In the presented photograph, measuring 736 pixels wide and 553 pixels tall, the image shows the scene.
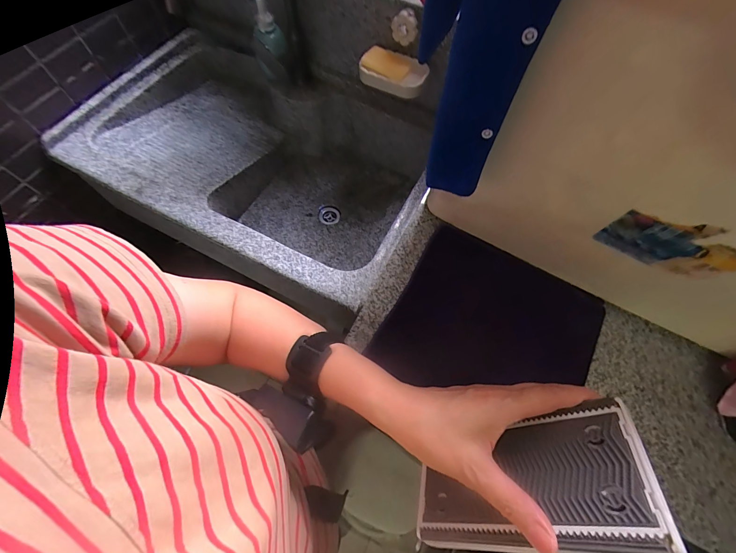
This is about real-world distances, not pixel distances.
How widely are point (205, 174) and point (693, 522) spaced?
0.982 m

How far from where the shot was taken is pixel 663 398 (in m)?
0.433

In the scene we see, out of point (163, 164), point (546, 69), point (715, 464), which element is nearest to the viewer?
point (546, 69)

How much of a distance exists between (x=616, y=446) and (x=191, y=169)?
2.727ft

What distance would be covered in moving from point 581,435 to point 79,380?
0.983 ft

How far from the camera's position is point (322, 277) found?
0.606m

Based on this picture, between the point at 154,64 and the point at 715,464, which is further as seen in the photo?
the point at 154,64

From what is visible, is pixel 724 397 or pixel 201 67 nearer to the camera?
pixel 724 397

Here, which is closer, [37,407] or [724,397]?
[37,407]

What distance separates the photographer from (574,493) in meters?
0.192

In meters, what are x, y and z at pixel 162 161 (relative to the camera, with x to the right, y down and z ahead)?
(-0.455, -0.254, 0.700)

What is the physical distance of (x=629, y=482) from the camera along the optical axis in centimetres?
17.8

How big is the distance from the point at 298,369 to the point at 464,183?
0.853 feet

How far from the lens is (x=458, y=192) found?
0.366m

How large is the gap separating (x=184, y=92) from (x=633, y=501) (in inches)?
41.37

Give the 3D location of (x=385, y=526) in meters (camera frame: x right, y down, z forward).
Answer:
(0.050, 0.729, 0.919)

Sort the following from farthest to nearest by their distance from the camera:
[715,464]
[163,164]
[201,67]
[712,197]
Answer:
[201,67], [163,164], [715,464], [712,197]

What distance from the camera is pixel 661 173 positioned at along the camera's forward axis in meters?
0.281

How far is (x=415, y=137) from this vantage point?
31.40 inches

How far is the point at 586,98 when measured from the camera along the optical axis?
0.255 meters

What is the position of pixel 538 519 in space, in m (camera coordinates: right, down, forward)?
(0.100, 0.143, 0.186)

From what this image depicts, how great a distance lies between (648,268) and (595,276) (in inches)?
2.61

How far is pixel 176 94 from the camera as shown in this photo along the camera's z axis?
78.5 centimetres
